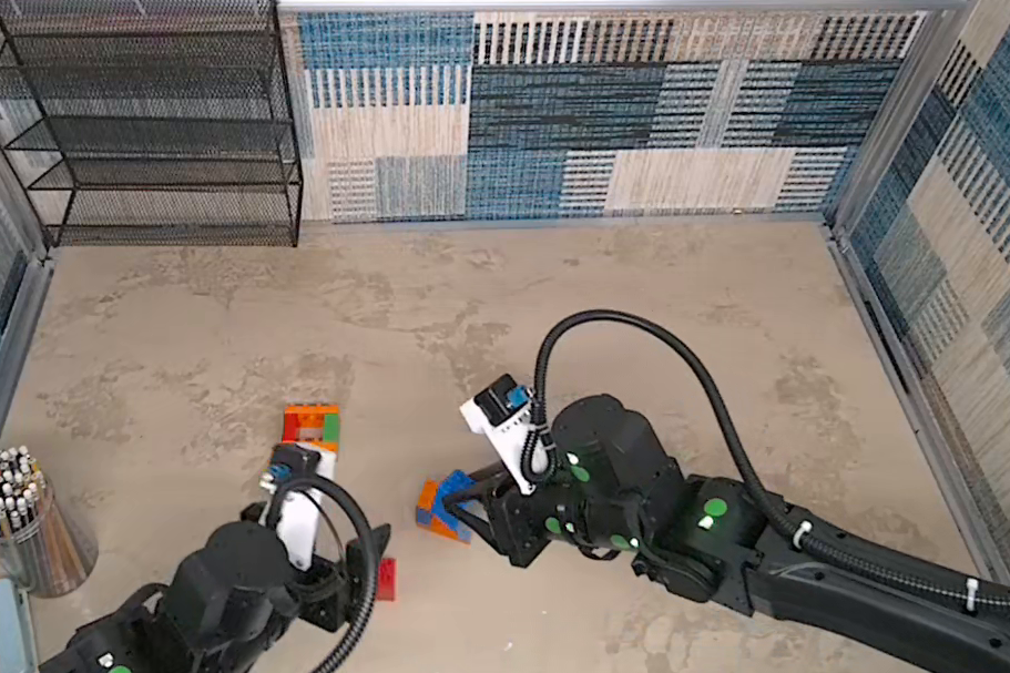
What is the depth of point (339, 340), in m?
1.113
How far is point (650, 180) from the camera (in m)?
1.226
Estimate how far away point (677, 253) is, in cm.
120.3
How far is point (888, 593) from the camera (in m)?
0.496
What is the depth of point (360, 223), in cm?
126.9
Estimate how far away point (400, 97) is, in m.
1.117
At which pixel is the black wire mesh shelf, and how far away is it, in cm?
(128, 120), 112.0 cm
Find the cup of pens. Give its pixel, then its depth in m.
(4, 497), 0.766 m
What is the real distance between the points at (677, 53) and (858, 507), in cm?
58.9
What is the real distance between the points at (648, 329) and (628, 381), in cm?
35.3
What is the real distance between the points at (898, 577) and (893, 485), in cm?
54.6
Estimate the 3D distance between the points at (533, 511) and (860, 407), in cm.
57.2
